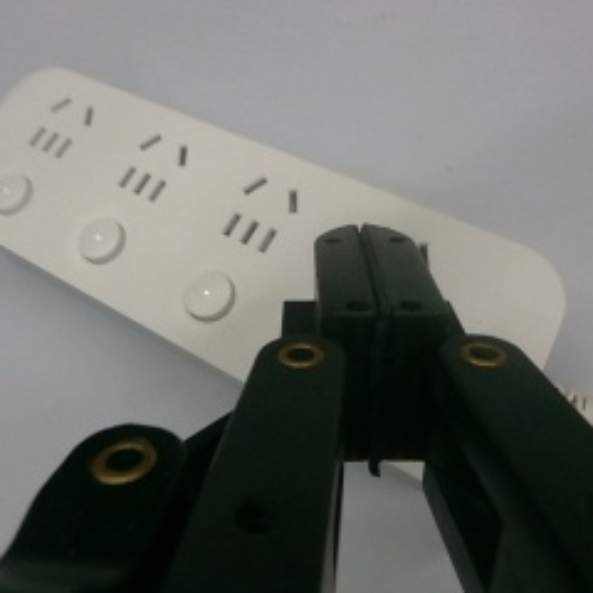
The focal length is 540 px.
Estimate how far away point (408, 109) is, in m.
0.20
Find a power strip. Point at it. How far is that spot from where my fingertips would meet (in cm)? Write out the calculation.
Where the fingertips would meet: pixel (370, 327), depth ≈ 11.2 cm
Power strip: pixel (169, 216), depth ≈ 16.4 cm
Forward = object depth − fingertip depth = 16.4 − 11.2 = 5.2 cm
Right of the fingertips ≈ -5.7 cm
Down from the fingertips ≈ -3.1 cm
Distance = √(forward² + right² + down²) = √(5.2² + (-5.7)² + (-3.1)²) = 8.3 cm
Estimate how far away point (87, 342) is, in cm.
18.9
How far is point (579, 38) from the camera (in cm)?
19.8
